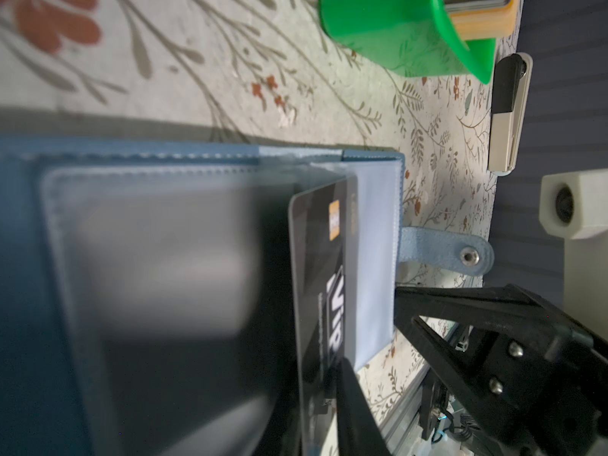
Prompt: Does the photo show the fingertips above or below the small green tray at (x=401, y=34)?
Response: In the photo, the fingertips are below the small green tray at (x=401, y=34).

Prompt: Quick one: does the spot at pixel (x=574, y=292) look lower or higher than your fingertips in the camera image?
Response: In the camera image, the spot at pixel (x=574, y=292) appears higher than the fingertips.

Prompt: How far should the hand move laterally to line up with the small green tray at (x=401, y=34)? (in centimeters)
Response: Around 2.7 cm right.

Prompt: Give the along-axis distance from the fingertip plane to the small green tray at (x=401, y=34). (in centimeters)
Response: 3.5 cm ahead.

